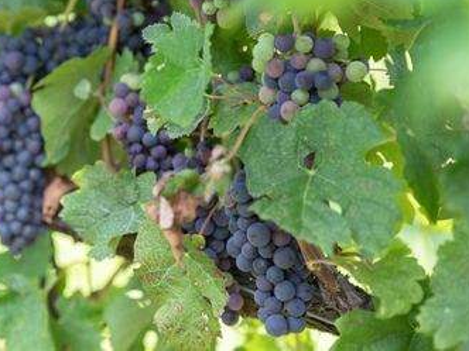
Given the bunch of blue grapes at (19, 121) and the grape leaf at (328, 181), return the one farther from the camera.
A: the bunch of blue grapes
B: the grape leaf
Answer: A: the bunch of blue grapes
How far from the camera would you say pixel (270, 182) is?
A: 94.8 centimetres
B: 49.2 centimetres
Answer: A: 94.8 centimetres
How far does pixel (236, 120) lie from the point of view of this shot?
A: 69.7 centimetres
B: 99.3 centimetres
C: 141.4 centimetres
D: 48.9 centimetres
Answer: B: 99.3 centimetres
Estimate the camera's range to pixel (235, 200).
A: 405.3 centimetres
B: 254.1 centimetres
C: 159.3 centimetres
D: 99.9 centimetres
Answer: D: 99.9 centimetres
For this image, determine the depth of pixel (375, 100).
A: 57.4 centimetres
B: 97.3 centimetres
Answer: B: 97.3 centimetres
